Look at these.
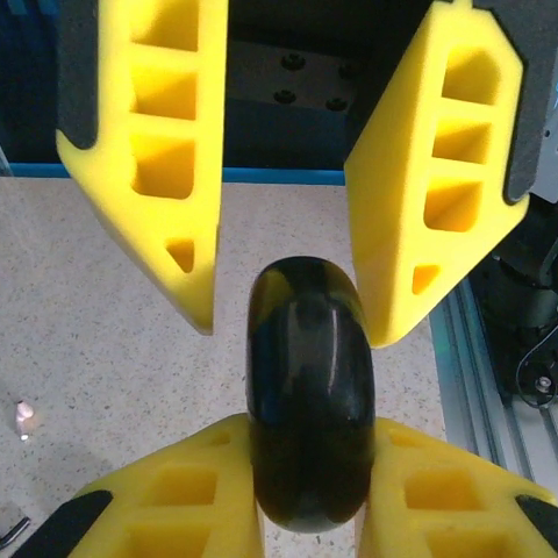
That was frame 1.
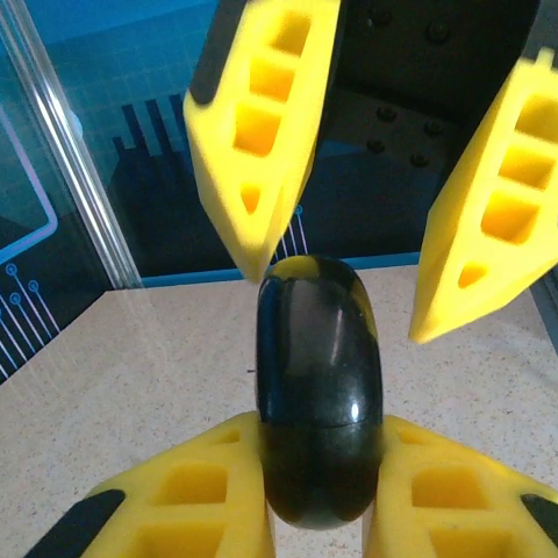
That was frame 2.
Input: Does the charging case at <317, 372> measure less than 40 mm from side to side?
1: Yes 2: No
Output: 1
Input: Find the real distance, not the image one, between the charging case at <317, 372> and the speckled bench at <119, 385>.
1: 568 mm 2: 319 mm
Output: 1
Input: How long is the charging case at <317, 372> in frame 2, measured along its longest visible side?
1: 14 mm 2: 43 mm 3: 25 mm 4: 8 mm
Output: 2
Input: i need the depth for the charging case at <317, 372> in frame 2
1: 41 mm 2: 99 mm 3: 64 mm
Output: 3
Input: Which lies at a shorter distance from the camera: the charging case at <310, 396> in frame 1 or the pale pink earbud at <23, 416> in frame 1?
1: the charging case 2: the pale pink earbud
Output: 1
